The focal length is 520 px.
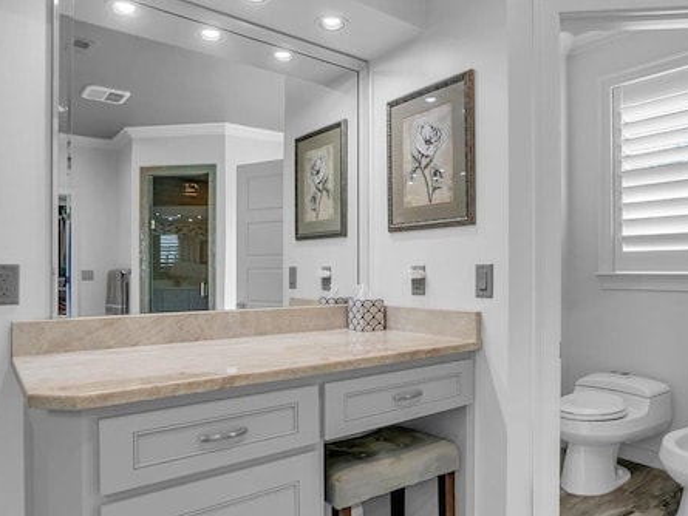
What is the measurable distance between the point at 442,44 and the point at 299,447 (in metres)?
1.54

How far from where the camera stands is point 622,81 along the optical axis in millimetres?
3037

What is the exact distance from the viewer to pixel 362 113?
7.71 ft

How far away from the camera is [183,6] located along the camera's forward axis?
186 cm

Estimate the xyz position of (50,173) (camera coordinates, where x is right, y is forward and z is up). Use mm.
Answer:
(-874, 1578, 249)

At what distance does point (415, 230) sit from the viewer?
2104 millimetres

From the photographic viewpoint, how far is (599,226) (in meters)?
3.14

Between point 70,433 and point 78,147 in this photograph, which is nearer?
point 70,433

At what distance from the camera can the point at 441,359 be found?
1.77 m

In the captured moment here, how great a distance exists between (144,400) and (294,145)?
1342 millimetres

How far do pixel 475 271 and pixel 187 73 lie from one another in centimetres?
125

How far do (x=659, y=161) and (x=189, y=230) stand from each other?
8.40 ft

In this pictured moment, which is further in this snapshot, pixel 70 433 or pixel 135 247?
pixel 135 247

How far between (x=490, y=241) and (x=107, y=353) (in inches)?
50.9

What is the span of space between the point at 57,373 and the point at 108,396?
30 cm

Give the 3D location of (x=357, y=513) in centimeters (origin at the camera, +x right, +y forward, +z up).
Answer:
(6, 215, -107)

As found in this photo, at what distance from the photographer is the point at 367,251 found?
2.32m

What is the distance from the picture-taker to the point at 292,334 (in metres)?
2.06

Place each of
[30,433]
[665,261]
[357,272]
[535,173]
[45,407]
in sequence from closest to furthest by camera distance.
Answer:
[45,407]
[30,433]
[535,173]
[357,272]
[665,261]

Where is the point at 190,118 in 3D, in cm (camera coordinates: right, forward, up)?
(-54, 187, 49)

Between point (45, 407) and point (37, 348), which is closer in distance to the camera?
point (45, 407)

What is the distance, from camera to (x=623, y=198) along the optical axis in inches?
120

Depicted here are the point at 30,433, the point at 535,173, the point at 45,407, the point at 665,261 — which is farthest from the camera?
the point at 665,261
